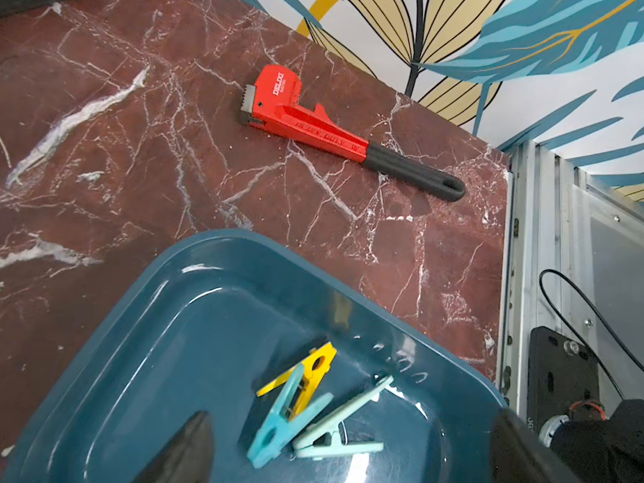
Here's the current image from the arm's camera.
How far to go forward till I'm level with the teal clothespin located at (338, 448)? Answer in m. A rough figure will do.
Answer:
0.09
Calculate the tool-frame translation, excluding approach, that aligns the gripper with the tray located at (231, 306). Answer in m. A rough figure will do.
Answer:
left: 0.08 and down: 0.09
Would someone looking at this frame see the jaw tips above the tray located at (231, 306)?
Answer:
no
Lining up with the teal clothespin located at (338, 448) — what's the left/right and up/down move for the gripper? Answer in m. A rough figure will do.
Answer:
left: 0.01 and down: 0.15
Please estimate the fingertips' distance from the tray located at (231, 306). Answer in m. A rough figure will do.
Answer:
0.19
